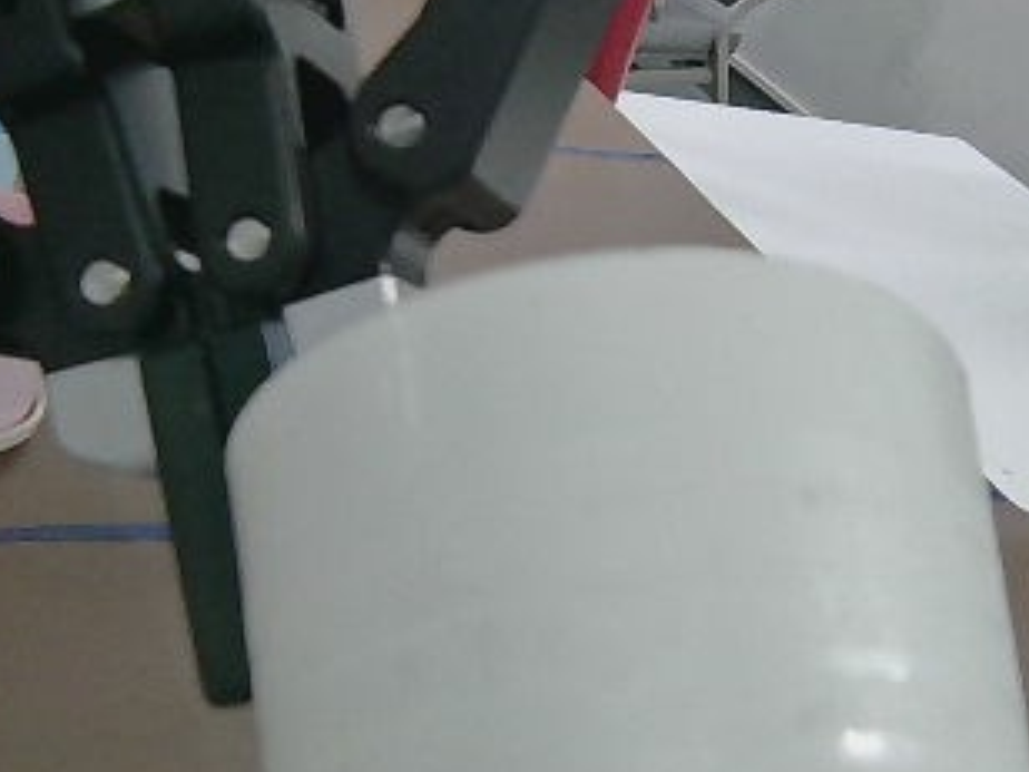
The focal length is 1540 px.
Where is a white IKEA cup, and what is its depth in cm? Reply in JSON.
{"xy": [643, 700], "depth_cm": 12.1}
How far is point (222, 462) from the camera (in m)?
0.17
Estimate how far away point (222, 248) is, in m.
0.17
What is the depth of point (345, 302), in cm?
16.7
